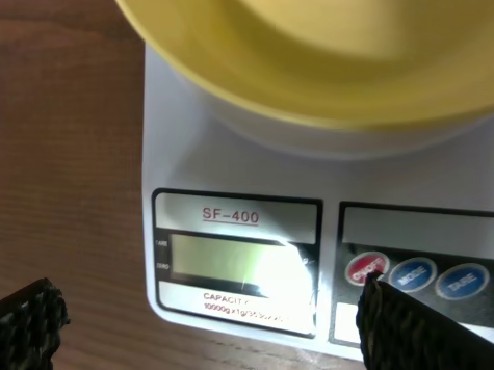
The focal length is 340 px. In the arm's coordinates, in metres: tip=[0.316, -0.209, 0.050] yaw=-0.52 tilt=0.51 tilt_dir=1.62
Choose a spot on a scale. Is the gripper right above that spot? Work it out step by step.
Scale: pixel (275, 225)
Where the gripper would land: (238, 266)
Gap right in the image: about 0.014 m
Gap up in the image: about 0.017 m
Image right, in the arm's axes = (cos(yaw), sin(yaw)) = (cos(-0.52), sin(-0.52)) = (0.868, -0.497)
Image up, in the arm's axes = (-sin(yaw), cos(yaw)) = (0.497, 0.868)
Move = gap right * image right + gap up * image up = 0.014 * (0.868, -0.497) + 0.017 * (0.497, 0.868) = (0.021, 0.008) m
Target = tip + move = (0.316, -0.209) + (0.021, 0.008) = (0.337, -0.201) m
Distance to move = sqrt(0.021^2 + 0.008^2) = 0.022 m
Lined up (within 0.02 m)? 0.022 >= 0.02, so no
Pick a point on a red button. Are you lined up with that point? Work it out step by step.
Red button: pixel (371, 261)
Where the gripper would land: (238, 266)
Gap right in the image: about 0.048 m
Gap up in the image: about 0.006 m
Image right, in the arm's axes = (cos(yaw), sin(yaw)) = (cos(-0.52), sin(-0.52)) = (0.868, -0.497)
Image up, in the arm's axes = (-sin(yaw), cos(yaw)) = (0.497, 0.868)
Move = gap right * image right + gap up * image up = 0.048 * (0.868, -0.497) + 0.006 * (0.497, 0.868) = (0.045, -0.019) m
Target = tip + move = (0.316, -0.209) + (0.045, -0.019) = (0.361, -0.228) m
Distance to move = sqrt(0.045^2 + (-0.019)^2) = 0.049 m
Lined up (within 0.02 m)? 0.049 >= 0.02, so no
